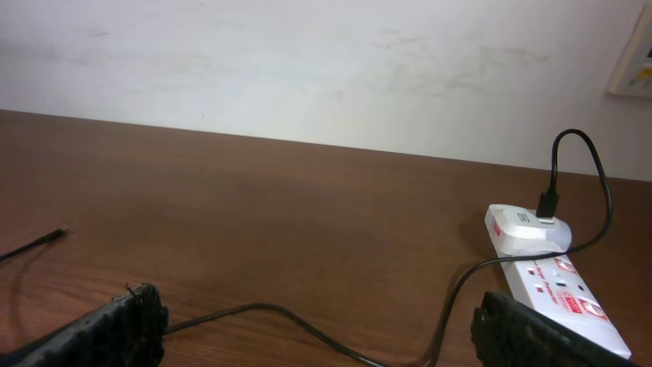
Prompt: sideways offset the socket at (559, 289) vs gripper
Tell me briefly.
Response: Just about 216mm to the right.

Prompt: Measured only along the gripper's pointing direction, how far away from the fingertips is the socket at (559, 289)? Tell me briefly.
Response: Looks like 162mm.

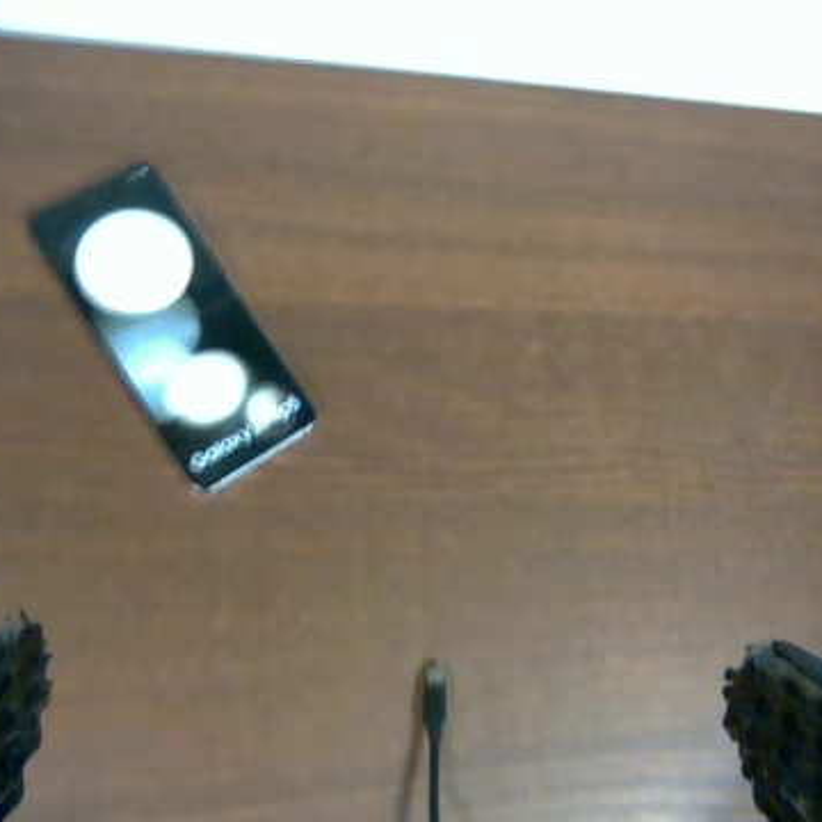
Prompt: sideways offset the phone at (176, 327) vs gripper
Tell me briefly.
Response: Just about 113mm to the left.

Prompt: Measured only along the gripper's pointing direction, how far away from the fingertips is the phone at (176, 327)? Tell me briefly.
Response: Looks like 278mm.

